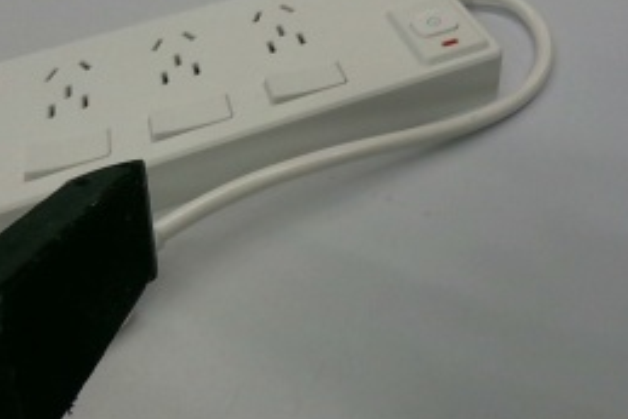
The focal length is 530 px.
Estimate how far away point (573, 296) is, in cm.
16.1
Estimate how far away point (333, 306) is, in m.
0.17
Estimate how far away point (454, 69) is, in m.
0.20
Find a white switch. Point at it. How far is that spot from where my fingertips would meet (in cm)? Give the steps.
Where the fingertips would meet: at (392, 173), depth ≈ 11.2 cm
White switch: at (56, 153), depth ≈ 18.4 cm
Forward = object depth - fingertip depth = 18.4 - 11.2 = 7.2 cm
Right of the fingertips ≈ -11.2 cm
Down from the fingertips ≈ -0.3 cm
Total distance = sqrt(forward^2 + right^2 + down^2) = sqrt(7.2^2 + (-11.2)^2 + (-0.3)^2) = 13.3 cm
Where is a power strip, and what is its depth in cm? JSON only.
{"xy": [335, 59], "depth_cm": 20.5}
